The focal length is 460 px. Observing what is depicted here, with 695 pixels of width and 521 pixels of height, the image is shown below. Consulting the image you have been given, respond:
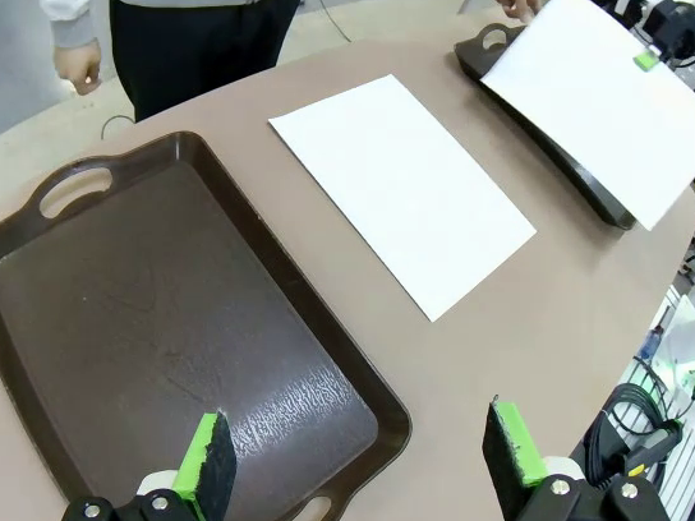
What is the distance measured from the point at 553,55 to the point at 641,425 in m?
0.615

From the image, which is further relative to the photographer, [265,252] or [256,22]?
[256,22]

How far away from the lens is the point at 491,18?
30.98 inches

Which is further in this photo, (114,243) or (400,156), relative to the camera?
(400,156)

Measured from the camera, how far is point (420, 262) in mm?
500

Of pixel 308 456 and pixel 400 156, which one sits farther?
pixel 400 156

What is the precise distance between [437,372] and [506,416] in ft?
1.122

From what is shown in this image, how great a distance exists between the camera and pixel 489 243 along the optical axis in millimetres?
538

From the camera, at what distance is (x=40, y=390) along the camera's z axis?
0.335 meters

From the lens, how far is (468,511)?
39.4 centimetres

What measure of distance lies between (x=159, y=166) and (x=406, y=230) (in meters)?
0.279

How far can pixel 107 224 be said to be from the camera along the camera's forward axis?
417mm

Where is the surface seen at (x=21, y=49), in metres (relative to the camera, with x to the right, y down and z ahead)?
(-1.424, -0.945, 1.514)

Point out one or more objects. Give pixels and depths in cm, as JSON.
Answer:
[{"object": "held sheet", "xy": [602, 93], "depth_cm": 50.6}]

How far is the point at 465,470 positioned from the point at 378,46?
0.583m

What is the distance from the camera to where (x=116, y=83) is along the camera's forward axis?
157.2 cm

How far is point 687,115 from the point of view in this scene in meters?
0.465

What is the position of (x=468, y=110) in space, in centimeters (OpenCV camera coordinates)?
(17.5, -21.9, 63.5)
